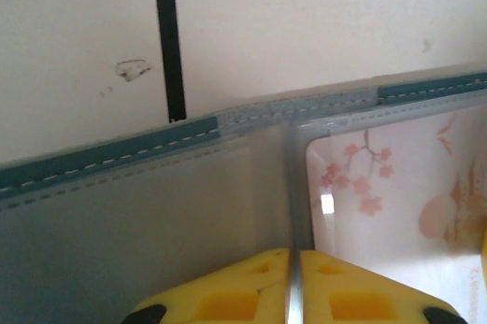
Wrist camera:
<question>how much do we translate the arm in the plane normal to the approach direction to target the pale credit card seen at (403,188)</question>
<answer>Right 2.9 centimetres and up 1.5 centimetres</answer>
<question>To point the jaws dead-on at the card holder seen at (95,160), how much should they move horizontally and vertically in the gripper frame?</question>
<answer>Left 4.1 centimetres and up 3.4 centimetres</answer>
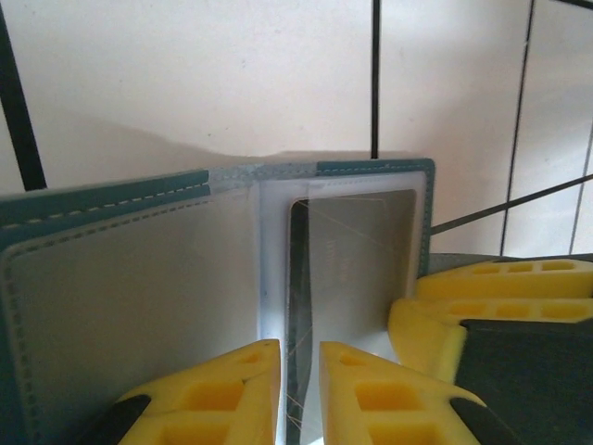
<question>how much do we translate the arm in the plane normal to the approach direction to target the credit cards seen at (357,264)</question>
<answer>Right 2.0 centimetres and up 0.4 centimetres</answer>
